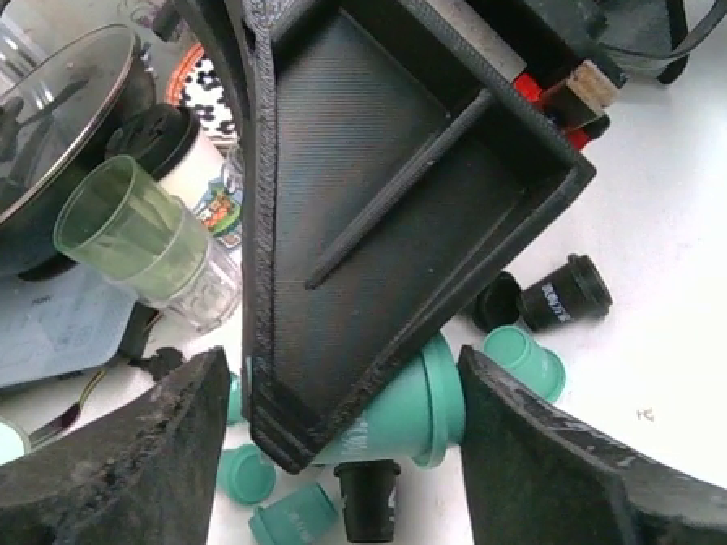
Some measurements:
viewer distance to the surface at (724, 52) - 424 millimetres.
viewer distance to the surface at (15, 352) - 539 millimetres.
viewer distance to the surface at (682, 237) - 361 millimetres.
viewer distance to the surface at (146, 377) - 509 millimetres.
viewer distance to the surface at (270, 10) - 121 millimetres.
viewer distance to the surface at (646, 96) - 434 millimetres.
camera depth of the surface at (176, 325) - 525 millimetres.
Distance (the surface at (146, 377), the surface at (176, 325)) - 49 millimetres.
